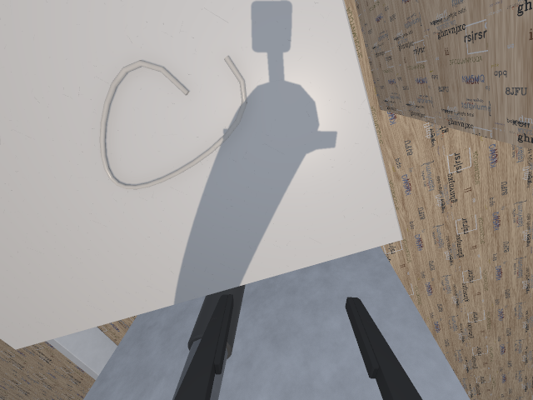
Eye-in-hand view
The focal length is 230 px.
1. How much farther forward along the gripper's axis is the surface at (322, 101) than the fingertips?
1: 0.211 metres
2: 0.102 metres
1
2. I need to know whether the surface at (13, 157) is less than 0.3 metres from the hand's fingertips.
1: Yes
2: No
2
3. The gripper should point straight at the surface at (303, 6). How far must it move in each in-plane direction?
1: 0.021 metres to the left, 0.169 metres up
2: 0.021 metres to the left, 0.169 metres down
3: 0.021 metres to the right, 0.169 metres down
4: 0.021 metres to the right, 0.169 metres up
4
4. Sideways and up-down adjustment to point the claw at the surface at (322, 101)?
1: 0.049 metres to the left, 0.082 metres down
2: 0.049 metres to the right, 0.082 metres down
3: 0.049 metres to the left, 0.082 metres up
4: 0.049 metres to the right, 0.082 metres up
4
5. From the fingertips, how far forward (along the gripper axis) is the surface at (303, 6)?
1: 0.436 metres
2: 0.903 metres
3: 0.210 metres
3
